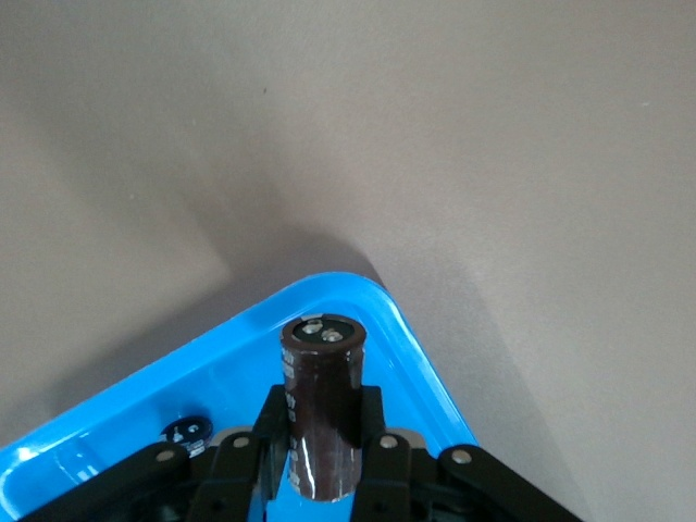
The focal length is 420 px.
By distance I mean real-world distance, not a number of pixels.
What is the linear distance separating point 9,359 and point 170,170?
15.3 cm

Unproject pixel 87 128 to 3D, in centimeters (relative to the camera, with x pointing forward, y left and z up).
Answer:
(21.2, 13.4, 6.9)

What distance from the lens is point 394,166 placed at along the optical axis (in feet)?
0.73

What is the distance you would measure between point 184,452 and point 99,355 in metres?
0.17

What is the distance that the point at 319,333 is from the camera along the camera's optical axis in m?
0.15

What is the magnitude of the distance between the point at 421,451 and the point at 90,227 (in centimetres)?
20.6

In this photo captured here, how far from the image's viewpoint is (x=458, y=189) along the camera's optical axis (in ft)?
0.74

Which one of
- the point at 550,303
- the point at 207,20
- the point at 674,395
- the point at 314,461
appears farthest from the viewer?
the point at 674,395

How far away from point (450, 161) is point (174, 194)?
0.15 m

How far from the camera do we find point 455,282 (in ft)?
0.79

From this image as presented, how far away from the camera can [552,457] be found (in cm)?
27.7

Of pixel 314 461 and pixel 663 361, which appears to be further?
pixel 663 361

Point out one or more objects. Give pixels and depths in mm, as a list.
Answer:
- capacitor [322, 419]: 142 mm

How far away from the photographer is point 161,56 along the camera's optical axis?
0.20 metres

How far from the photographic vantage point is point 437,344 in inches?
9.90

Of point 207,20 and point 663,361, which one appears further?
point 663,361

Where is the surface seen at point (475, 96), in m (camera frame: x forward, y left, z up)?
(0.213, -0.063, 0.086)

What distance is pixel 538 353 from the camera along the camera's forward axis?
0.26m
